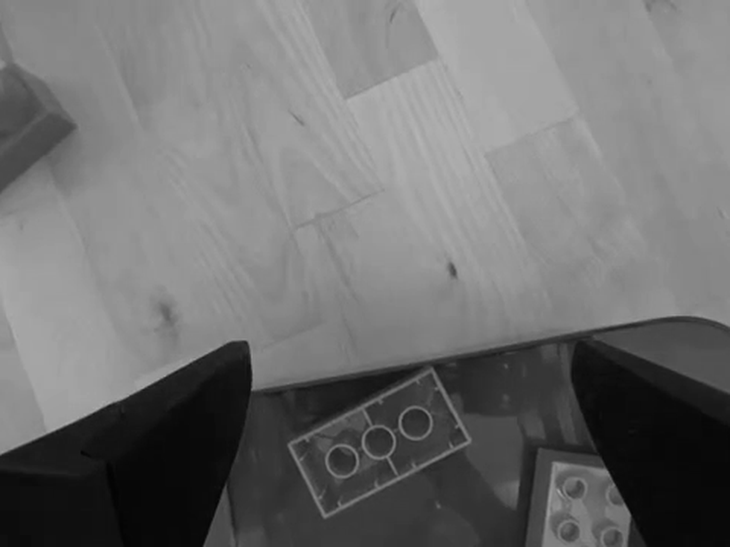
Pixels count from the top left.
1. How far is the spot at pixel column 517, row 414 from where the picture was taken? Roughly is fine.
The depth is 0.20 meters.
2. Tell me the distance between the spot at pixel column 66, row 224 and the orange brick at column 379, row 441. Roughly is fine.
~0.17 meters
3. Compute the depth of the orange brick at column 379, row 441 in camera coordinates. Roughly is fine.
It's about 0.19 meters away.
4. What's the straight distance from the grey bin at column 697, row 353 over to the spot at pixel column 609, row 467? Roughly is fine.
It comes to 0.14 meters.
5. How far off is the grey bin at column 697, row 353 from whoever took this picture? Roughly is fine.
The grey bin at column 697, row 353 sits about 0.20 meters away.
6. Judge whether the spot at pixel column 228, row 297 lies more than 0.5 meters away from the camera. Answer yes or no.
no
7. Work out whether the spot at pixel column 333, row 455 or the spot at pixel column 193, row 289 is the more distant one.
I'd go with the spot at pixel column 193, row 289.
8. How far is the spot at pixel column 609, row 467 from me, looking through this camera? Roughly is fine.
It's roughly 0.09 meters from the lens.
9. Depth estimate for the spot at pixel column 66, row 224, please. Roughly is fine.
Close to 0.23 meters.
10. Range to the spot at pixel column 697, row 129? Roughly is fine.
Approximately 0.21 meters.
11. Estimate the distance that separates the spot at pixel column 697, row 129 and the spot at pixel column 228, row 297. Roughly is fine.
~0.22 meters
